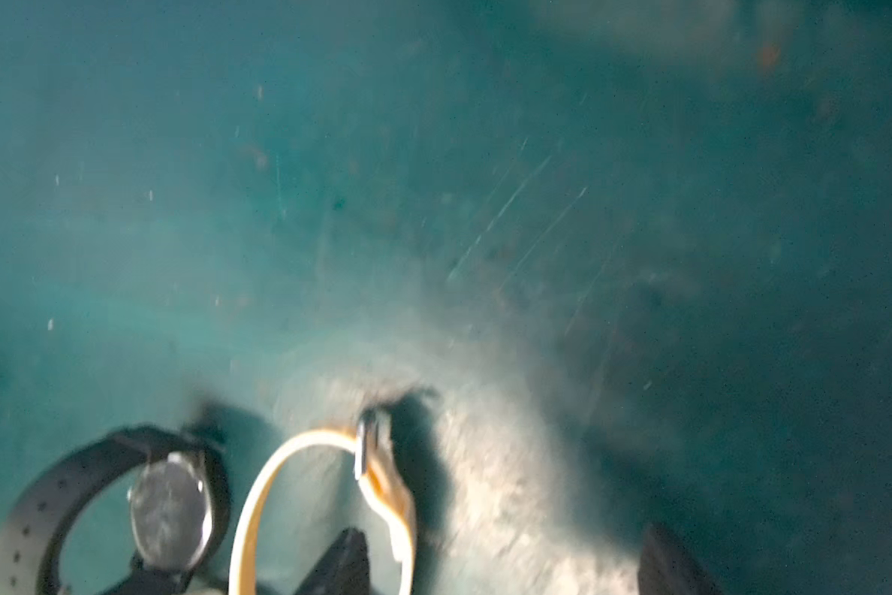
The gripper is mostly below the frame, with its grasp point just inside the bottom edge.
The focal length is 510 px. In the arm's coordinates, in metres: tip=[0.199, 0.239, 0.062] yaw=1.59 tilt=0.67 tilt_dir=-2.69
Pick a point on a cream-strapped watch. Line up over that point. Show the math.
Cream-strapped watch: pixel (387, 493)
Going straight down, the gripper lands at: (551, 499)
Gap right in the image ≈ -0.043 m
Gap up in the image ≈ 0.002 m
Image right, in the arm's axes = (cos(yaw), sin(yaw)) = (cos(1.59), sin(1.59)) = (-0.019, 1.000)
Image up, in the arm's axes = (-sin(yaw), cos(yaw)) = (-1.000, -0.019)
Move = gap right × image right + gap up × image up = -0.043 × (-0.019, 1.000) + 0.002 × (-1.000, -0.019) = (-0.001, -0.043) m
Goal = tip + move = (0.199, 0.239) + (-0.001, -0.043) = (0.198, 0.196) m
Length of the move = √((-0.001)² + (-0.043)²) = 0.043 m
Lined up before the move (within 0.02 m)? 0.043 ≥ 0.02, so no
